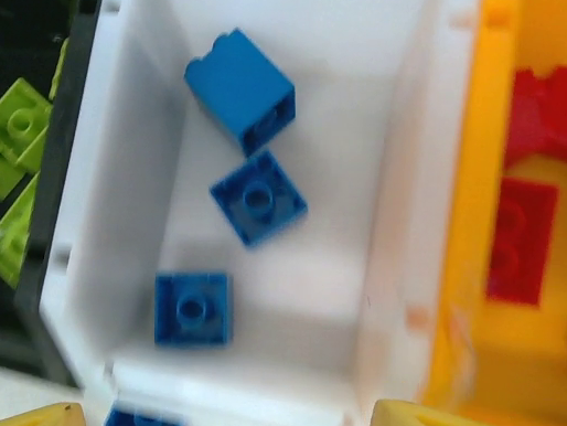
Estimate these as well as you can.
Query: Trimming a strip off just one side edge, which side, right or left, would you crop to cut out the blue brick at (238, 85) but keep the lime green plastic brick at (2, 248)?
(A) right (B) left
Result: A
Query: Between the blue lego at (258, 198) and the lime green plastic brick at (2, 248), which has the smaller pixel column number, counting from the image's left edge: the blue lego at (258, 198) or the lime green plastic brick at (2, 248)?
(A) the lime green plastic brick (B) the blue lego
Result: A
